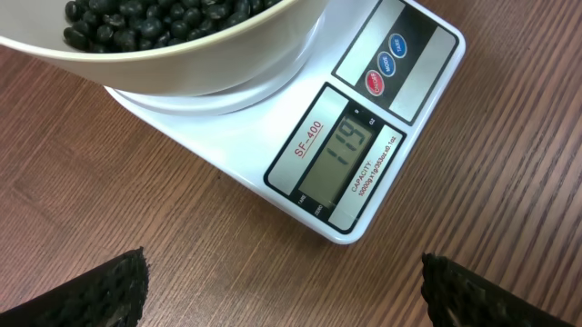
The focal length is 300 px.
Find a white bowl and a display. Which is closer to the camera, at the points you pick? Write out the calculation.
White bowl: pixel (198, 67), depth ≈ 9.6 cm
Display: pixel (344, 148), depth ≈ 16.4 cm
Comparison: 9.6 < 16.4
Closer: white bowl
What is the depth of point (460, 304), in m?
0.079
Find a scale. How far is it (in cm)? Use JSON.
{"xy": [307, 132], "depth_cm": 16.3}
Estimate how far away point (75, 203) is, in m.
0.178
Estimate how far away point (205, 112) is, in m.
0.158
